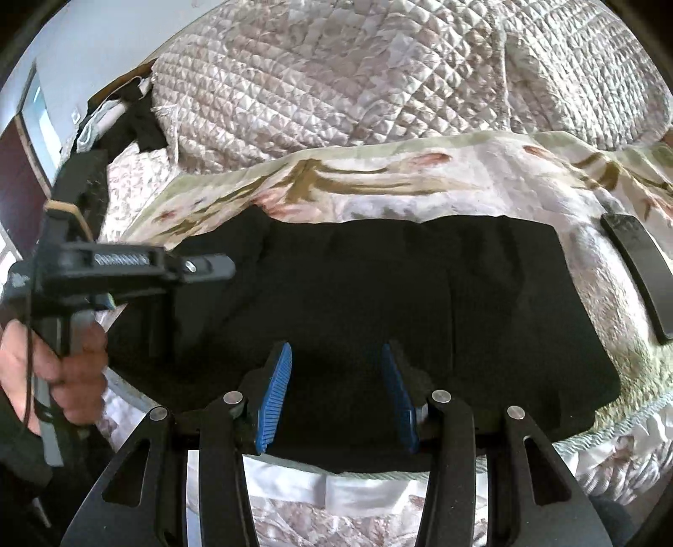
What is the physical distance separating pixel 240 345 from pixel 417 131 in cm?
47.6

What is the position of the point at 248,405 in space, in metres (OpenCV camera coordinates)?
(-0.027, 0.038, 0.071)

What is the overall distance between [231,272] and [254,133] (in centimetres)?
43.9

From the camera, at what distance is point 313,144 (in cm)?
47.3

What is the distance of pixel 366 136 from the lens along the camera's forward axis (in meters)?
0.447

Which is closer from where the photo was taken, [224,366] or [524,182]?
[224,366]

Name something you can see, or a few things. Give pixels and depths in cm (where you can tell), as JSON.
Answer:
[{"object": "pants", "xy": [420, 294], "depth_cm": 15.3}, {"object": "blanket", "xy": [378, 177], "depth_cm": 32.5}, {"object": "dark flat strip", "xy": [640, 269]}]

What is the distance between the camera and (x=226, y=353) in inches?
5.85

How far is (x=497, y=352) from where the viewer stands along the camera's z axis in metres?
0.111

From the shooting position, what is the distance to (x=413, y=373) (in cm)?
8.8

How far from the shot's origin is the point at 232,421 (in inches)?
2.47

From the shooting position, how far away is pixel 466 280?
0.152m

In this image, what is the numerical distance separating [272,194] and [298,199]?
4.4cm

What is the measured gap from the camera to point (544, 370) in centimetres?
9.5

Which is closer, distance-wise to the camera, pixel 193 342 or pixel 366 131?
pixel 193 342

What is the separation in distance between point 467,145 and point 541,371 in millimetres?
365

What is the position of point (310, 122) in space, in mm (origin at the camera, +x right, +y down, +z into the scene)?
(-49, -322, 447)

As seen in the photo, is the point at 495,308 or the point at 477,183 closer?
the point at 495,308
